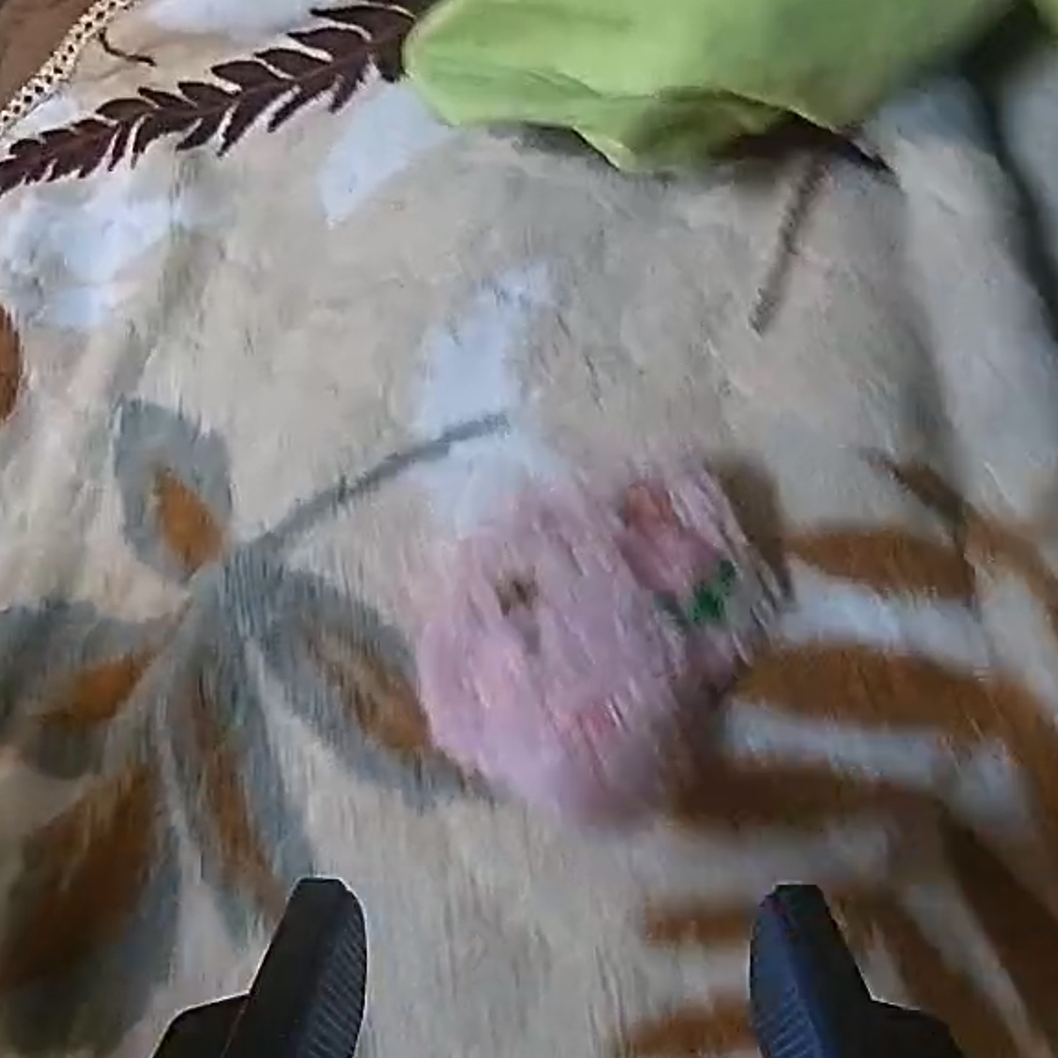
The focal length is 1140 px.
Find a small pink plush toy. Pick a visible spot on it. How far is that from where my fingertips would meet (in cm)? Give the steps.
Where the fingertips would meet: pixel (563, 957), depth ≈ 12.9 cm
Small pink plush toy: pixel (590, 625), depth ≈ 16.0 cm
Forward = object depth - fingertip depth = 16.0 - 12.9 = 3.1 cm
Right of the fingertips ≈ 0.4 cm
Down from the fingertips ≈ -3.9 cm
Total distance = sqrt(forward^2 + right^2 + down^2) = sqrt(3.1^2 + 0.4^2 + (-3.9)^2) = 5.0 cm
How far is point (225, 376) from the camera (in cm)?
25.8
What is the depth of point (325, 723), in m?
0.207
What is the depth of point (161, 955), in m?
0.204
